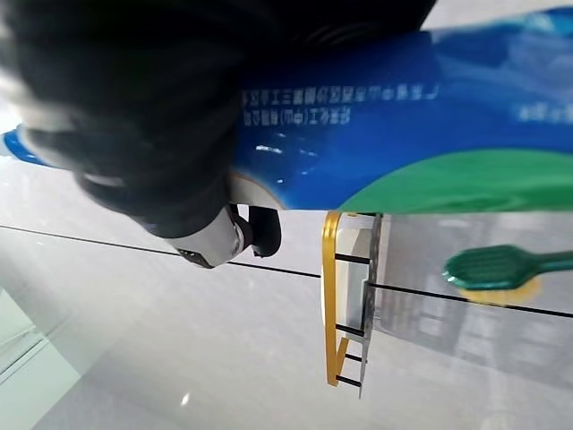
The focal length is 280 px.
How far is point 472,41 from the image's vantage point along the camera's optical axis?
0.07 metres

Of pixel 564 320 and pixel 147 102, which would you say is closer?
pixel 147 102

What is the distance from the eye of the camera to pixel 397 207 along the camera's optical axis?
0.285 ft

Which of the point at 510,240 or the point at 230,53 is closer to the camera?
the point at 230,53

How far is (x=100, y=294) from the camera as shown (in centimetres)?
93.2

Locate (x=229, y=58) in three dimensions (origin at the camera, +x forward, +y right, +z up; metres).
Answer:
(0.069, -0.011, 0.042)

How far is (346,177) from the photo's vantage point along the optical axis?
0.296ft

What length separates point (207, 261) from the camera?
4.74 inches

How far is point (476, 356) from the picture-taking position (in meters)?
0.47

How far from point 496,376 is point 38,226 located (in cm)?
120.7

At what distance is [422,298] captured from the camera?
46.5 centimetres

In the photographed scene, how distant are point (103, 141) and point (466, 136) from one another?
0.09 m

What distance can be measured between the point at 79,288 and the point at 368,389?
3.082ft

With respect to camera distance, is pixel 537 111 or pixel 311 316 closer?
pixel 537 111

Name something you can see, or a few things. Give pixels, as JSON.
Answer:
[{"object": "tube", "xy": [403, 142]}]

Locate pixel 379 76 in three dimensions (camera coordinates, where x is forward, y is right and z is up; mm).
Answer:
(72, 27, 39)

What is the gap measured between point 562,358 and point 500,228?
0.23 meters

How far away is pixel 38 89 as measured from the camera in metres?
0.06
